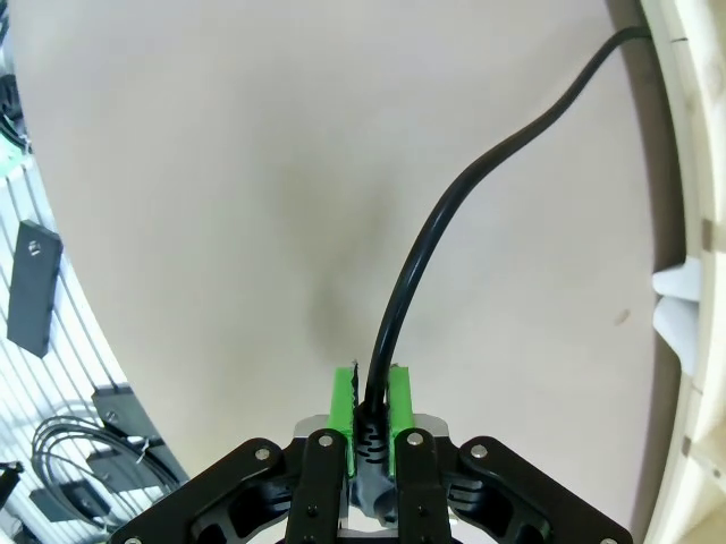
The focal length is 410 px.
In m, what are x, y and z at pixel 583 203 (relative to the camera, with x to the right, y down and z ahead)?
(0.145, -0.052, 0.243)

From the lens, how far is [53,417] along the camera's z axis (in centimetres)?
37.8

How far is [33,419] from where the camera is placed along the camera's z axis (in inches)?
15.71

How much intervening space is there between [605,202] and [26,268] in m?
0.533

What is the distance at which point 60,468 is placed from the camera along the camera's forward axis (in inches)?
16.54

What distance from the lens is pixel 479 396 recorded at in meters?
0.278

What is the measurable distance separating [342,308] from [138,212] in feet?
0.445

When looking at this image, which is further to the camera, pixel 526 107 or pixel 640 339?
pixel 640 339

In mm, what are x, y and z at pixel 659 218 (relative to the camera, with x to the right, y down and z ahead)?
(223, -48, 252)

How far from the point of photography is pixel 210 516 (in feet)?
0.264

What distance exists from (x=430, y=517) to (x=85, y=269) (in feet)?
0.802

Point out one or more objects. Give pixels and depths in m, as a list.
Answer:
- shelf [697,204]: 0.195 m
- brown table [228,170]: 0.215 m

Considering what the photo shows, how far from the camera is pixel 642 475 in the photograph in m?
0.343

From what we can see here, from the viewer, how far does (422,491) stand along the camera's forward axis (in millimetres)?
83

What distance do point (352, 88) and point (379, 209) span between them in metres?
0.070

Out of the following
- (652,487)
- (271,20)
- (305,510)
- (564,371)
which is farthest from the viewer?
(652,487)

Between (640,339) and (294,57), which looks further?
(640,339)

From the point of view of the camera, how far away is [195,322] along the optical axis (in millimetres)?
239
